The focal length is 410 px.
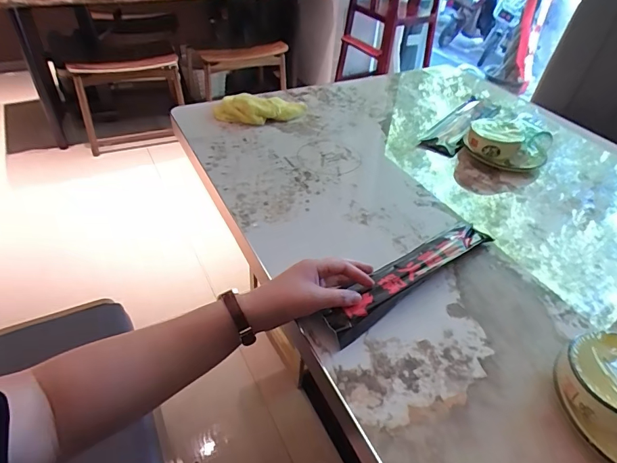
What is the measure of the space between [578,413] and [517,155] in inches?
19.56

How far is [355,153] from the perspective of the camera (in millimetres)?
776

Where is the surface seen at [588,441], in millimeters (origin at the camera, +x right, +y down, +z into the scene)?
(258, 193, 377)

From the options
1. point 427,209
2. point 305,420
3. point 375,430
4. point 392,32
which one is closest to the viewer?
point 375,430

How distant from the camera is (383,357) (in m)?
0.45

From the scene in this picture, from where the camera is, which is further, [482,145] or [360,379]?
[482,145]

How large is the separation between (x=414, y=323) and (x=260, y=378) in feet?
2.88

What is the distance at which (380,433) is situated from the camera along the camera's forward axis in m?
0.39

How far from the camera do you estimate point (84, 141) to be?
2.12m

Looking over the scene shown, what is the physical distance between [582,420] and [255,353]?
98.6 centimetres

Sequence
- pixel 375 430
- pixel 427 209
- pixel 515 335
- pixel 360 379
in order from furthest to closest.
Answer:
pixel 427 209, pixel 515 335, pixel 360 379, pixel 375 430

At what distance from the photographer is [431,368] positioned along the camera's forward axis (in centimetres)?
44.3

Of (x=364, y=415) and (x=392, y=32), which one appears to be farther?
(x=392, y=32)

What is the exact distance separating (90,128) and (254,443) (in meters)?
1.72

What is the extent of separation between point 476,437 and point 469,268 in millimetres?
234

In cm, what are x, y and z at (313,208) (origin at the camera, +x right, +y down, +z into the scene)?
(0.8, -3.6, 65.0)

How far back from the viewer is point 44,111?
2.12 metres

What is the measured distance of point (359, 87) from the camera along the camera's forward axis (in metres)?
1.03

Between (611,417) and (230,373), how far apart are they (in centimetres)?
102.6

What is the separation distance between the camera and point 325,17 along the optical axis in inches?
103.24

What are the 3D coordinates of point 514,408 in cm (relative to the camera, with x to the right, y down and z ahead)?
(20.8, 17.9, 41.4)

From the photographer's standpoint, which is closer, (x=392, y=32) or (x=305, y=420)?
(x=305, y=420)

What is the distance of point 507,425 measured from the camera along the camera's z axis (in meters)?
0.40
